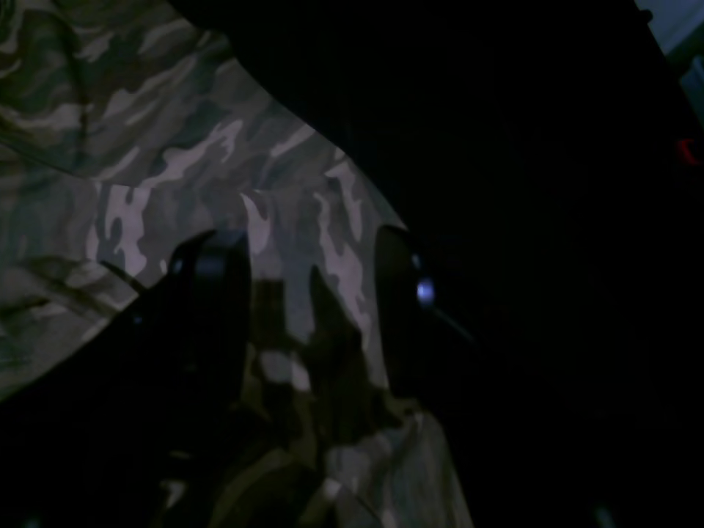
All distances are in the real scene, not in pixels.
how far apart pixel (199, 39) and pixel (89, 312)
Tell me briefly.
roughly 21.3 centimetres
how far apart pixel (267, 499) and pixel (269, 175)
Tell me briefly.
roughly 19.1 centimetres
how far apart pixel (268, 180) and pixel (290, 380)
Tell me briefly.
roughly 13.1 centimetres
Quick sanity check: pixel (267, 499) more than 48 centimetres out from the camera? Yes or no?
No
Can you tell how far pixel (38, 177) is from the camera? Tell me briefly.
Approximately 21.3 centimetres.
